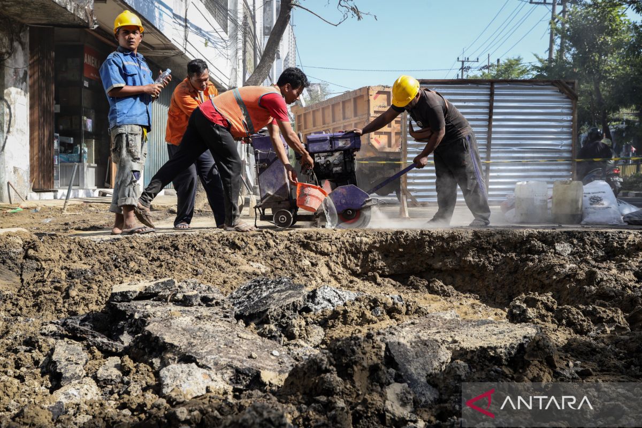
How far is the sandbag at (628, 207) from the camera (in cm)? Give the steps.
Edges: (617, 200), (639, 209)
True size ~ 34.0 cm
Apparent size = sqrt((639 - 617)**2 + (209 - 200)**2) = 24 px
Focal length ~ 520 px
Depth = focal length * true size / apparent size = 520 * 34.0 / 24 = 736.7 cm
